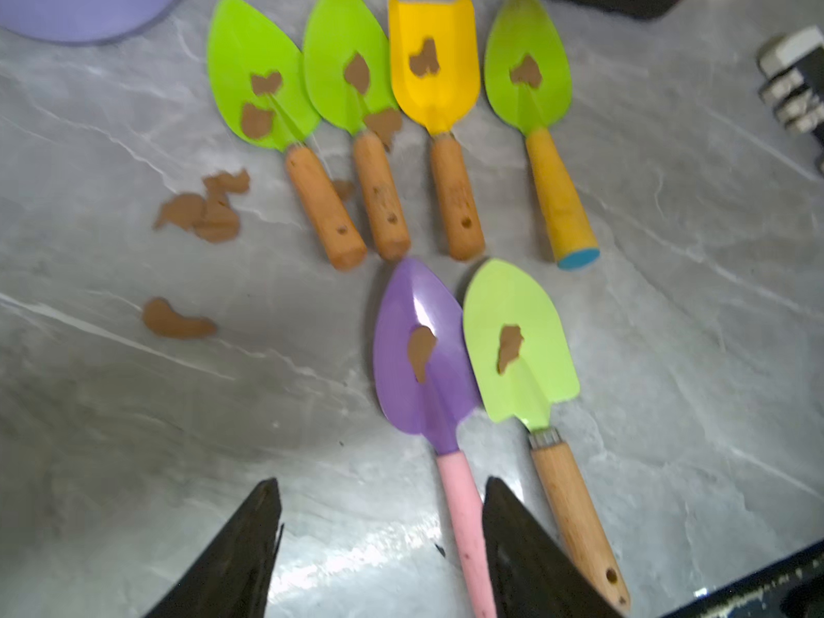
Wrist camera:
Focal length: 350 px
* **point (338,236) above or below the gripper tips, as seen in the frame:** above
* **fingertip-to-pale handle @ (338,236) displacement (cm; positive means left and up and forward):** (+2.3, +3.1, +13.1)
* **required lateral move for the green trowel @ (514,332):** right
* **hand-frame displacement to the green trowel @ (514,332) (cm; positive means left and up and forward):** (-9.0, -3.3, +13.8)
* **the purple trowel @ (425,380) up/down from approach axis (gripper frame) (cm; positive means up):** -5.1
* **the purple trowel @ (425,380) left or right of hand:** right
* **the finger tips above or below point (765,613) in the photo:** above
